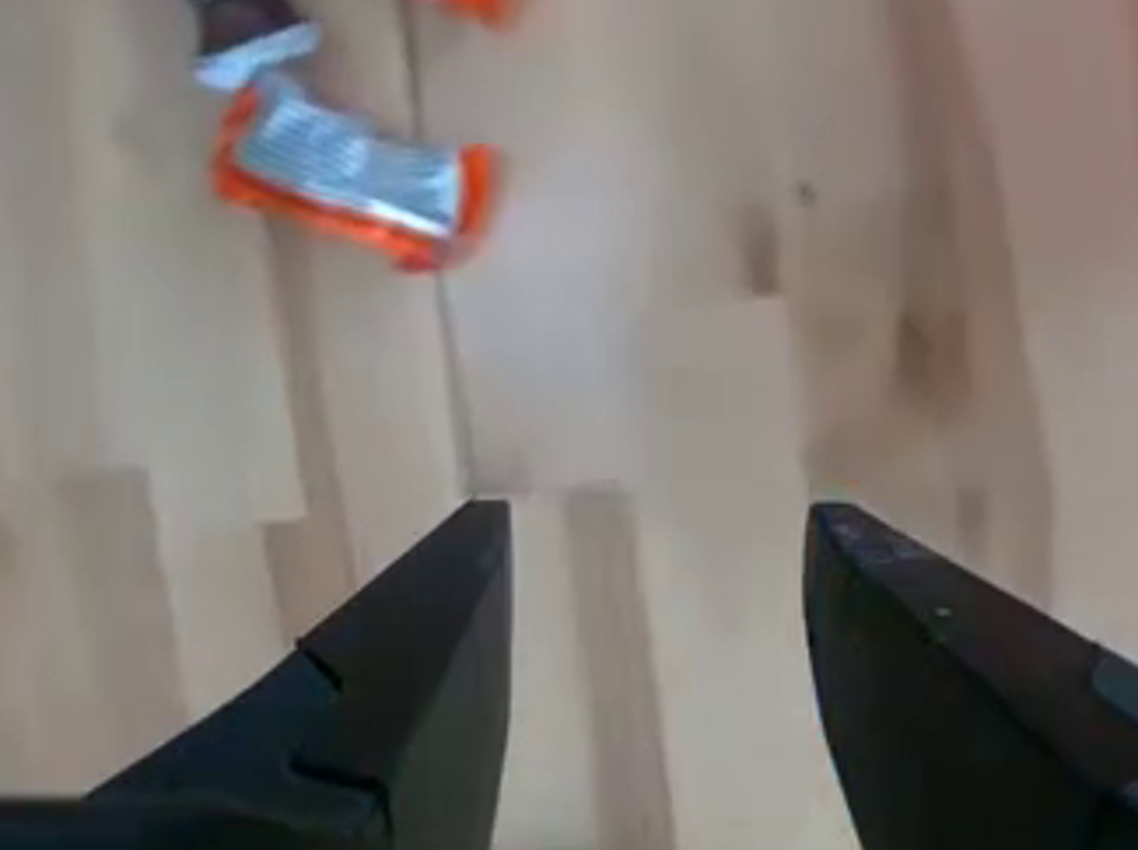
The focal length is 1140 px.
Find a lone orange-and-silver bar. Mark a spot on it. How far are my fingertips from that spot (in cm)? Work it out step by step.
Where the fingertips would meet: pixel (688, 570), depth ~ 10.9 cm
Lone orange-and-silver bar: pixel (358, 173), depth ~ 27.0 cm
Forward = object depth - fingertip depth = 27.0 - 10.9 = 16.1 cm
Right of the fingertips ~ -6.2 cm
Down from the fingertips ~ -6.7 cm
Straight-line distance = sqrt(forward**2 + right**2 + down**2) = sqrt(16.1**2 + (-6.2)**2 + (-6.7)**2) = 18.5 cm
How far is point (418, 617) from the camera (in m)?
0.081
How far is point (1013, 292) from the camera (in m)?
0.276
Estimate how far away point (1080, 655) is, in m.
0.072
